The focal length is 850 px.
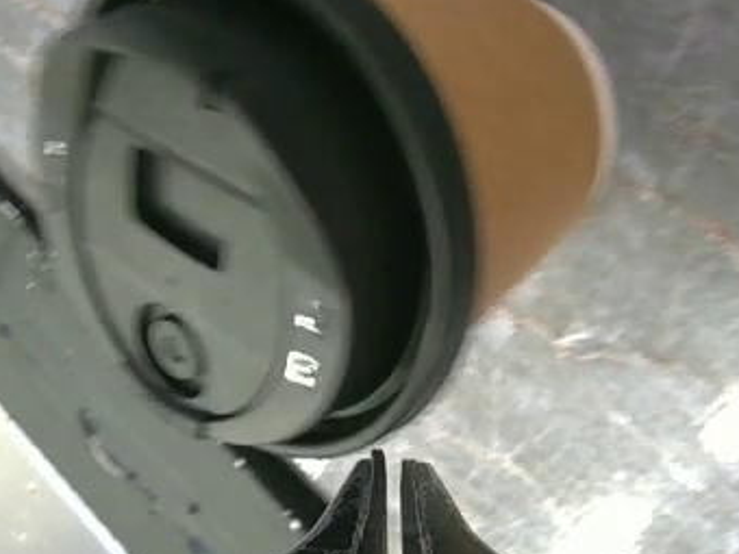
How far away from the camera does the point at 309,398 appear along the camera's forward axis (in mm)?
129

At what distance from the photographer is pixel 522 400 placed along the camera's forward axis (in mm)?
236

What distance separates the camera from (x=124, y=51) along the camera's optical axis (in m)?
0.122

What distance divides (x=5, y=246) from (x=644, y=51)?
0.290 m

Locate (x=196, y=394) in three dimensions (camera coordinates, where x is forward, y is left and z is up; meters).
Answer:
(0.147, 0.030, -0.020)

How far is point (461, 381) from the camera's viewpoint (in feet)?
0.811

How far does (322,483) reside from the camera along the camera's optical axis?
305mm

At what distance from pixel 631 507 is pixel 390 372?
0.125 meters

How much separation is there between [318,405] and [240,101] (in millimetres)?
45

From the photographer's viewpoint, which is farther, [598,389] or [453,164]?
[598,389]

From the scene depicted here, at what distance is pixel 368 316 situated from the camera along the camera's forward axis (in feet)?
0.394

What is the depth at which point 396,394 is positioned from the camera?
13.4 centimetres

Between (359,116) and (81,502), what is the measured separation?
352 millimetres

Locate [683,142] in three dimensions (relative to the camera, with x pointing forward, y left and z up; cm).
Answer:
(18.8, -6.9, 2.9)

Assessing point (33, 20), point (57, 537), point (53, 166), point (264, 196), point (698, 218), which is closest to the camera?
point (264, 196)

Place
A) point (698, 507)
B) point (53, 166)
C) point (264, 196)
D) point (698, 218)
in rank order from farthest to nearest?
point (698, 507)
point (698, 218)
point (53, 166)
point (264, 196)

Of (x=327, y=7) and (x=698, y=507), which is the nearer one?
(x=327, y=7)

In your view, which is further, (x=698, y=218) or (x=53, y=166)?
(x=698, y=218)

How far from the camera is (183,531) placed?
14.36 inches

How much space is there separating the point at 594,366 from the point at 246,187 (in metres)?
0.129

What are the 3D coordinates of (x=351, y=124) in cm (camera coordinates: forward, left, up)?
(11.8, 0.2, 2.0)

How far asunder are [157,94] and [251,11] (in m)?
0.017

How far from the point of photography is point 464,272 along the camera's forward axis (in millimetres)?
124
